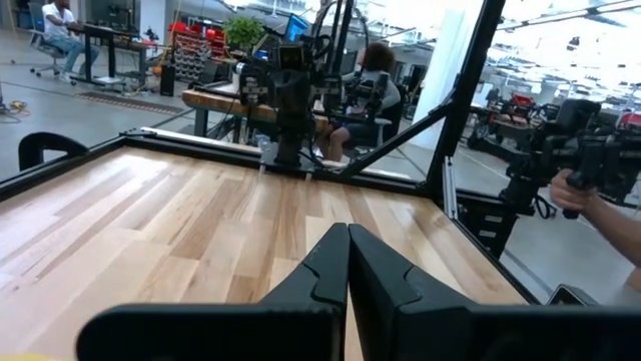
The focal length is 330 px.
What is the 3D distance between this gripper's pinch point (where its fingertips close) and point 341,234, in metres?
0.016

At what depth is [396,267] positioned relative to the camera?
0.073 m

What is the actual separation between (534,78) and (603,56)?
2.786 feet

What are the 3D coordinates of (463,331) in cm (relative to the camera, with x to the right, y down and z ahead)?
(1.7, 1.8, 3.9)

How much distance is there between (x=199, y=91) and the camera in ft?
5.894

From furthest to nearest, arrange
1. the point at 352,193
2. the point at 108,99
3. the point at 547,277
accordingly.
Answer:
the point at 108,99, the point at 547,277, the point at 352,193

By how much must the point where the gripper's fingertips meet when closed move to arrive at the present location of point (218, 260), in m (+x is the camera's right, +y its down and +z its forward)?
(-0.143, 0.078, 0.303)

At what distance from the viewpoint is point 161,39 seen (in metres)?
5.051

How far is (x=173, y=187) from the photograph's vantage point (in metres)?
0.585

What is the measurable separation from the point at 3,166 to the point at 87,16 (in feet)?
12.184

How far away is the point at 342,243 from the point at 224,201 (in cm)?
52.1

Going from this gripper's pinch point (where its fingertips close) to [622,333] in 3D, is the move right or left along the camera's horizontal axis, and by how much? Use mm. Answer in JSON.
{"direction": "right", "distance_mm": 23}

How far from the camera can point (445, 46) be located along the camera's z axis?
13.832ft

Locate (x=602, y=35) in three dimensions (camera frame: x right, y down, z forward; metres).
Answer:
(3.901, -2.069, 4.482)

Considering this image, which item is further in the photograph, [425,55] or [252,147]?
[425,55]

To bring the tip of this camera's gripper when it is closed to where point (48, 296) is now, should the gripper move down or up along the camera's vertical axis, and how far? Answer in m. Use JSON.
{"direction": "down", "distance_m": 0.087}

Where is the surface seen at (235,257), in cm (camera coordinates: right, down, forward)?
(-11.5, 9.6, 42.7)

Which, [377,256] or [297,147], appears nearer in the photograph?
[377,256]

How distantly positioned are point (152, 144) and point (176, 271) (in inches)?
18.13

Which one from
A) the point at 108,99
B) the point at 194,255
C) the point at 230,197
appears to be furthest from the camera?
the point at 108,99

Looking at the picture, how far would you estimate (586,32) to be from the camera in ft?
14.878

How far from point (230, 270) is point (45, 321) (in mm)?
175

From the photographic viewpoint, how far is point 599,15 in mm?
4436

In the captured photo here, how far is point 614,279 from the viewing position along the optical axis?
2698 millimetres

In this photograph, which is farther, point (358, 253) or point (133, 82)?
point (133, 82)

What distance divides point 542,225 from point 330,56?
12.936 feet

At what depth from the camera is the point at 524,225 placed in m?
3.504
